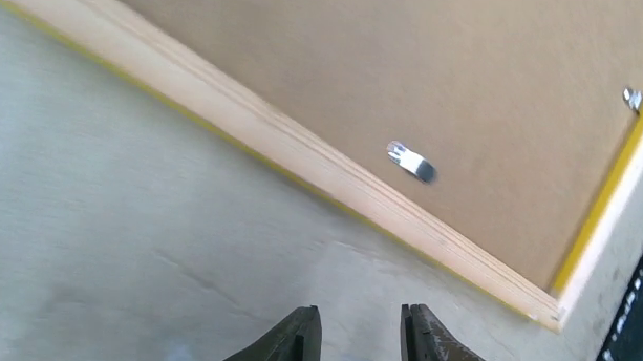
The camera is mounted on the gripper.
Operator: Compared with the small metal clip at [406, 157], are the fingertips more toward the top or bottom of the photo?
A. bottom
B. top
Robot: A
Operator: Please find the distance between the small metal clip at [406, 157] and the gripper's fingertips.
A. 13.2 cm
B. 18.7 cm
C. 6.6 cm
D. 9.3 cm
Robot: C
